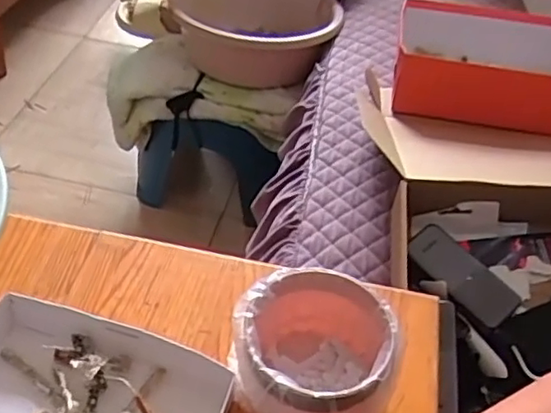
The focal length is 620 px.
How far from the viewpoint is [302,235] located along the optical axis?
796 millimetres

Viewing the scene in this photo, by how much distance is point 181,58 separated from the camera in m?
1.24

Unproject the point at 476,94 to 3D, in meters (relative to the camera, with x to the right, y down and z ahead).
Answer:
(0.298, -0.167, 0.924)

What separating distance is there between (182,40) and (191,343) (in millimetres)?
932

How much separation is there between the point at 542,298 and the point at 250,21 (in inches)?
35.62

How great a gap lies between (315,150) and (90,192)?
2.282 ft

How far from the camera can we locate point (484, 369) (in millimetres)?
649

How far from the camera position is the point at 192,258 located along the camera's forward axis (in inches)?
24.26

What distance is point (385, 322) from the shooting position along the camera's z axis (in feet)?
1.60

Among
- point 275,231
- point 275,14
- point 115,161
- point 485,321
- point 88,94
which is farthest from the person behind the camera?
point 88,94

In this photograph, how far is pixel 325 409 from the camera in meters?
0.45

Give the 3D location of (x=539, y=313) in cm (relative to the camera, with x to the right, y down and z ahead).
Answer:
(30.0, 12.2, 70.5)

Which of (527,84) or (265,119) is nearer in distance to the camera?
(527,84)

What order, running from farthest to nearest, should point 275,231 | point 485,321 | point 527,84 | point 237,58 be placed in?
point 237,58 → point 527,84 → point 275,231 → point 485,321

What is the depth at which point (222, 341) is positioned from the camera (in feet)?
1.82

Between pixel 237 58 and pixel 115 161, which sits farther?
pixel 115 161

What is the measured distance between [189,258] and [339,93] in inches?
20.45

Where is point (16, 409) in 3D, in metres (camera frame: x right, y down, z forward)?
(-0.206, 0.161, 0.489)

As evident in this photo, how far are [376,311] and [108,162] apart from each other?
3.659 feet

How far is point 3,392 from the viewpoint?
498mm

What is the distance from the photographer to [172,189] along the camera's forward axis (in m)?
1.39

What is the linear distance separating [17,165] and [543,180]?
1166 millimetres
